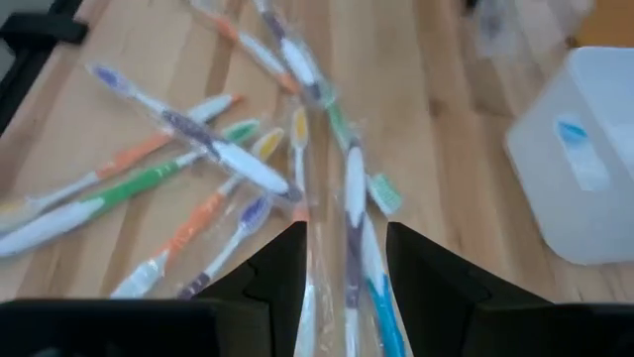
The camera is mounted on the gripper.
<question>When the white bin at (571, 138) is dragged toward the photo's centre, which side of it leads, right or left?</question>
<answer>left</answer>
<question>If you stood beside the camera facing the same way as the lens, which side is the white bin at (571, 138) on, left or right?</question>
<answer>right</answer>
